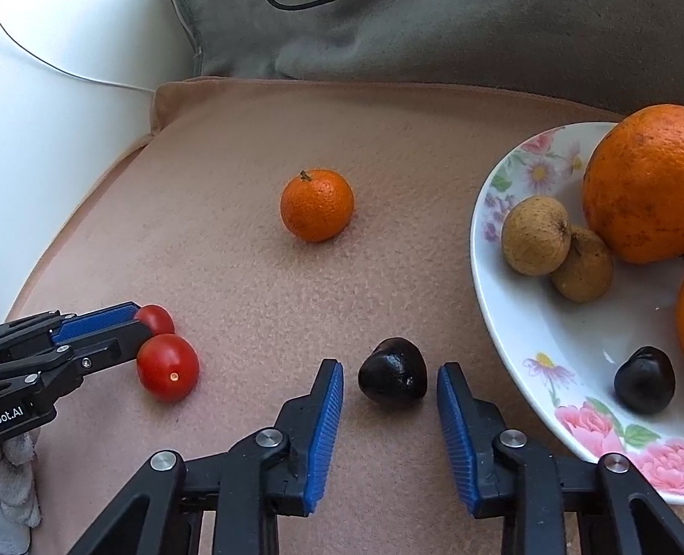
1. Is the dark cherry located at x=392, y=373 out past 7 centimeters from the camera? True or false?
True
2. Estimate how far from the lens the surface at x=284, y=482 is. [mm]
Depth: 69 millimeters.
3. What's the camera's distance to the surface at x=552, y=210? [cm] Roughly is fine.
That's 10 centimeters.
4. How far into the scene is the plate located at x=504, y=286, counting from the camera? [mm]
107 millimeters from the camera.
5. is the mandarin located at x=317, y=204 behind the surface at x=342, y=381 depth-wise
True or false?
True
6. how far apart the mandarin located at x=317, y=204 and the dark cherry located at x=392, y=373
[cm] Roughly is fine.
roughly 9 centimeters
